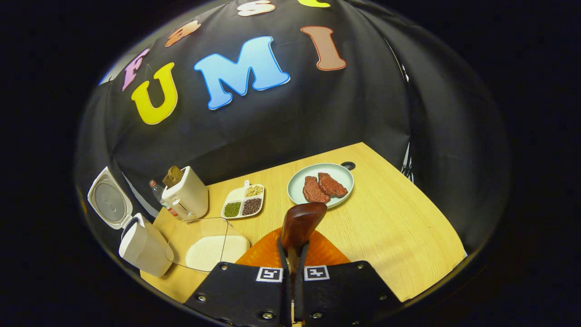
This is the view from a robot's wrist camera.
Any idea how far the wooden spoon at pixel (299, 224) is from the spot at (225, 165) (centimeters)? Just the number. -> 63.5
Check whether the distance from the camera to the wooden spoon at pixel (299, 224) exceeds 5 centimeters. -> yes
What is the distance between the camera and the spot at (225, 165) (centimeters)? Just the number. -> 63.8
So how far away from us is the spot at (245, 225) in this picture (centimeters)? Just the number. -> 38.1
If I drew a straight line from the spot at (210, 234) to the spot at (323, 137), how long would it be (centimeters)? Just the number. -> 60.4
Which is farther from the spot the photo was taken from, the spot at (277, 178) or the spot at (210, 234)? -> spot at (277, 178)
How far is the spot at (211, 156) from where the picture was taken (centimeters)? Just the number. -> 60.6
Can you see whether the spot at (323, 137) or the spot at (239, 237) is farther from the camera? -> spot at (323, 137)
